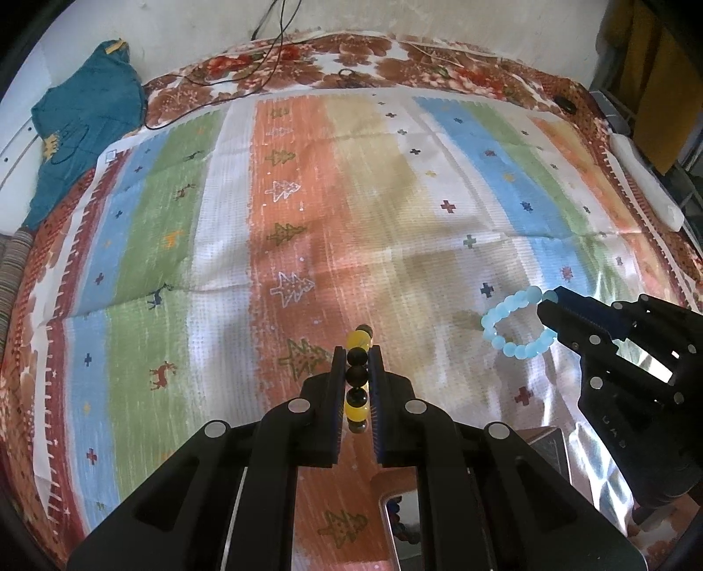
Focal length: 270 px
Of the striped cloth seen at (307,197) and point (533,382), which is a longer way from the camera?
A: point (533,382)
B: the striped cloth seen at (307,197)
B
Of point (484,342) and point (190,418), which is a longer way from the camera?
A: point (190,418)
B: point (484,342)
B
Of point (190,129) and point (327,172), which is a longer way from the camera?
A: point (190,129)
B: point (327,172)
A
Of point (223,150) and point (295,280), which is a longer way from the camera?
A: point (223,150)
B: point (295,280)
A
What is the Euclidean distance between point (327,172) and point (190,418)?
A: 12.4 inches
B: 7.2 inches
A
How far is the striped cloth seen at (307,197) to point (295,280)?
A: 6.7 inches
B: 2.8 inches
C: 10.4 inches
D: 4.3 inches
D
